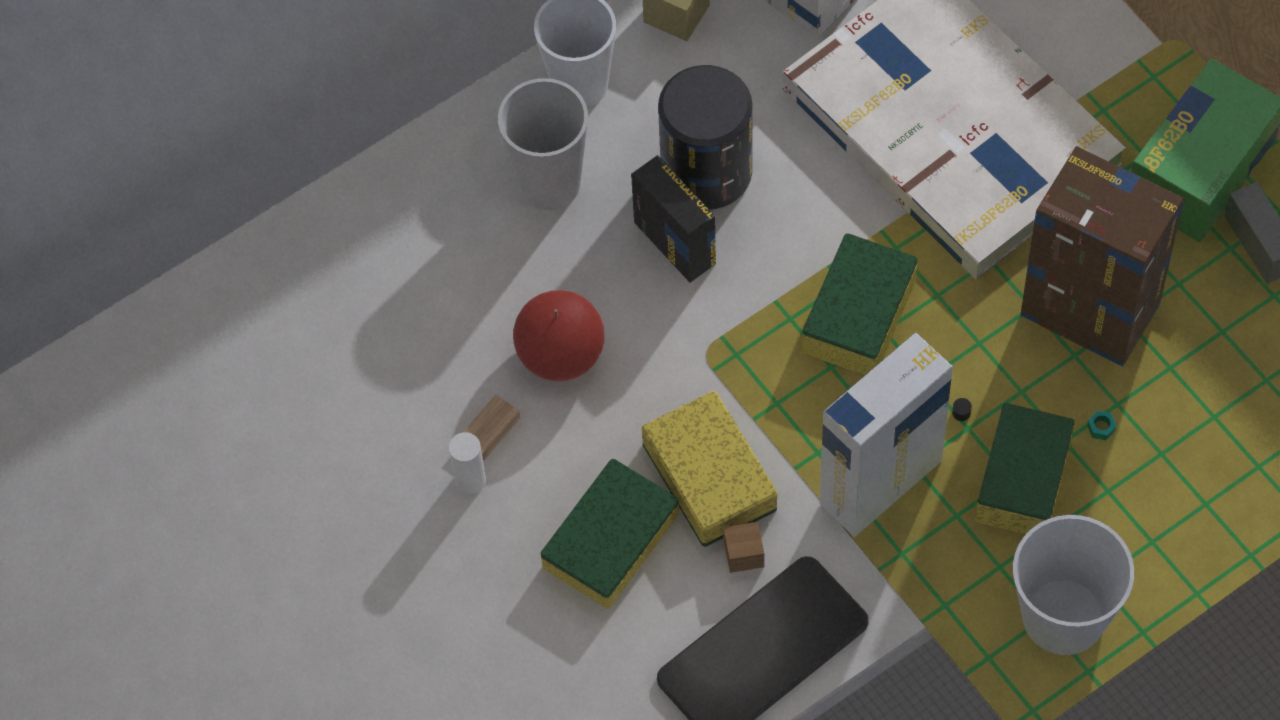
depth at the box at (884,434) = 8.4 feet.
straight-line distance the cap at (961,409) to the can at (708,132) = 1.0 feet.
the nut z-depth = 8.9 feet.
